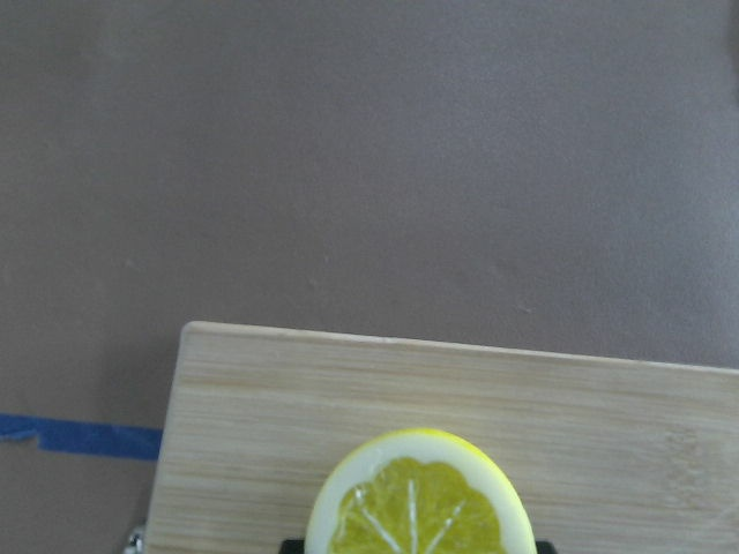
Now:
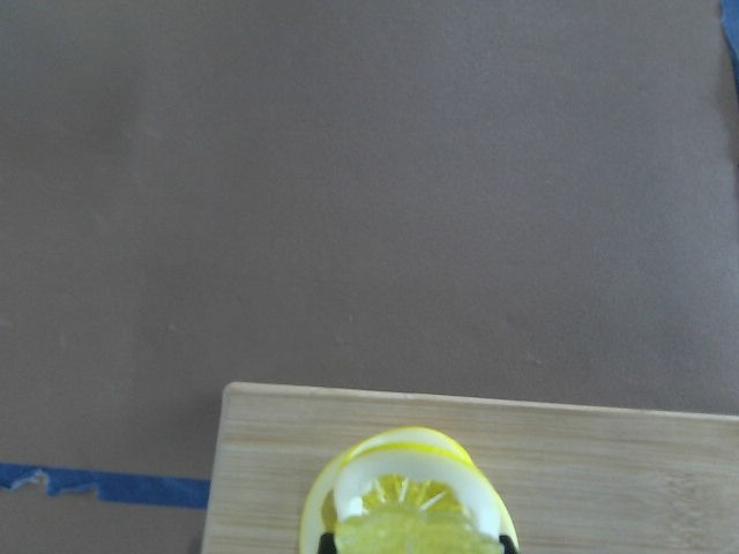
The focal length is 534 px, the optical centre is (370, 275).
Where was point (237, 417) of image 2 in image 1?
[195, 357]
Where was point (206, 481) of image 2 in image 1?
[159, 430]
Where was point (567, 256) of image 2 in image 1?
[563, 200]
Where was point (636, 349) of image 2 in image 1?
[634, 300]
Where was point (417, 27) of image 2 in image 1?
out of view
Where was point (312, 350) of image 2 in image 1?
[283, 292]
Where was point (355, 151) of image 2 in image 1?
[337, 82]
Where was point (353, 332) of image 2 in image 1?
[329, 274]
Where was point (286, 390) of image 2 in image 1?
[252, 330]
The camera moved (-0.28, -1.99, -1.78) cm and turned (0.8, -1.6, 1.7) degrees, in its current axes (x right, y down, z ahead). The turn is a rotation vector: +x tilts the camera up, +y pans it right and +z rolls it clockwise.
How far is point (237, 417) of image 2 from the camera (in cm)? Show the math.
Match in image 1: (195, 357)
Lens distortion: small
With the camera's turn undone = (195, 357) rotated by (-0.8, 1.6, -1.7) degrees = (214, 369)
Shift in y = 369 - 417 = -48 px
Pixels from centre = 369 - 275 = 94 px
Depth = (focal length * move down - pixels from centre * move ahead) / shift = (534 * (-1.99) - 94 * (-1.78)) / (-48) = (-1062.66 - (-167.32)) / (-48) = -895.34 / (-48) = 18.7 cm
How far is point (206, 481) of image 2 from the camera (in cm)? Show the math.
Match in image 1: (159, 430)
Lens distortion: small
With the camera's turn undone = (159, 430) rotated by (-0.8, 1.6, -1.7) degrees = (180, 442)
Shift in y = 442 - 481 = -39 px
Pixels from centre = 442 - 275 = 167 px
Depth = (focal length * move down - pixels from centre * move ahead) / shift = (534 * (-1.99) - 167 * (-1.78)) / (-39) = (-1062.66 - (-297.26)) / (-39) = -765.4 / (-39) = 19.6 cm
